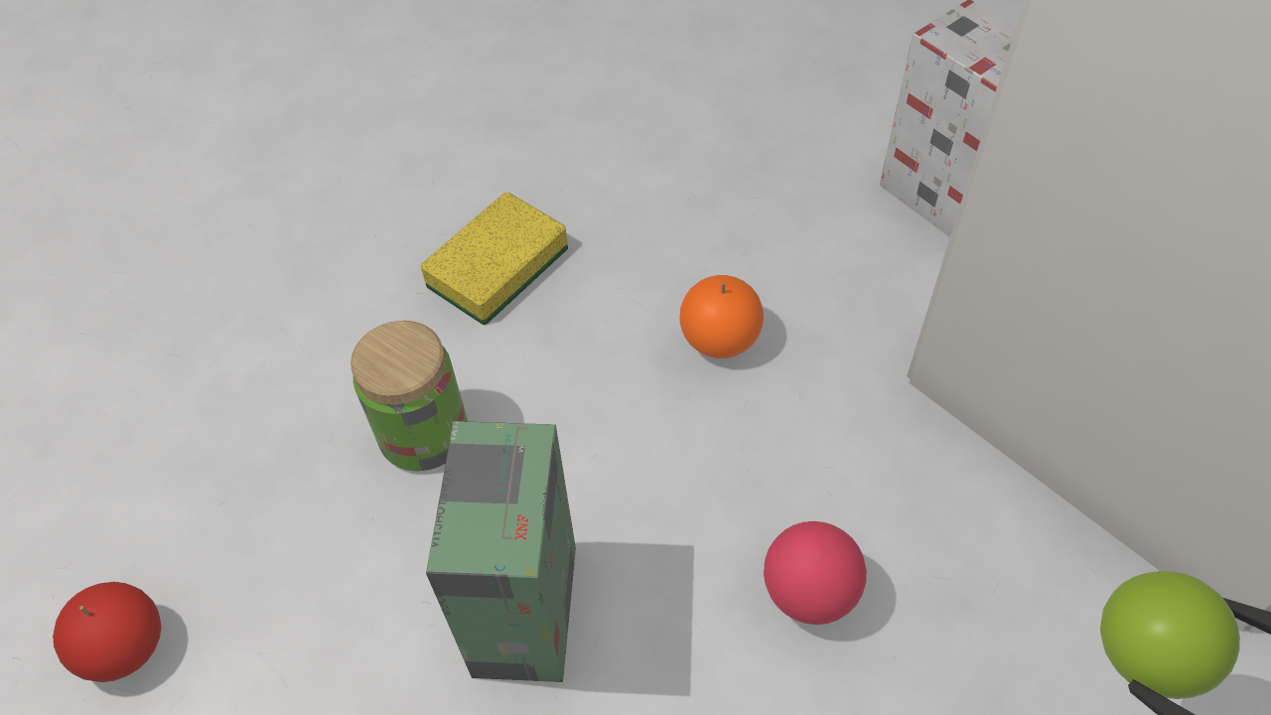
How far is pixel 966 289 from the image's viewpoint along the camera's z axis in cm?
72.4

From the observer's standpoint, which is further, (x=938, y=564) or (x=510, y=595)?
(x=938, y=564)

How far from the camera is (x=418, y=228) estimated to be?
0.945m

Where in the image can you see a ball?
[814, 572]

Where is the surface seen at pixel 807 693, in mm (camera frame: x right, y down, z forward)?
(111, 217, 702)

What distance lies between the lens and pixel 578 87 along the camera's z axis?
1.046 m

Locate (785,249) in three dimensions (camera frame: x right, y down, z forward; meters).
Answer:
(0.127, -0.091, 0.920)

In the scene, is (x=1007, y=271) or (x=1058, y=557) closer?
(x=1007, y=271)

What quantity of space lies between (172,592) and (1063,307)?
621mm

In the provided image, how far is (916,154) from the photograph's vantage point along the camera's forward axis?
90.0cm

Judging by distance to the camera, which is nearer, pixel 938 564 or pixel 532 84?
pixel 938 564

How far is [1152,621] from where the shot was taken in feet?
1.814

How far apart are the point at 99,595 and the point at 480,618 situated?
0.261 metres

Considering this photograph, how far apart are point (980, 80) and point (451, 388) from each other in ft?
1.461

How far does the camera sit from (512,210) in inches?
36.05

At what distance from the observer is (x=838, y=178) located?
96.7 cm

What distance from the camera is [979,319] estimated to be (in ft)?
2.401

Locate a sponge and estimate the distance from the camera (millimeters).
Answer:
(494, 257), 885 millimeters

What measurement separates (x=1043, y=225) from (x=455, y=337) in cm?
45.6
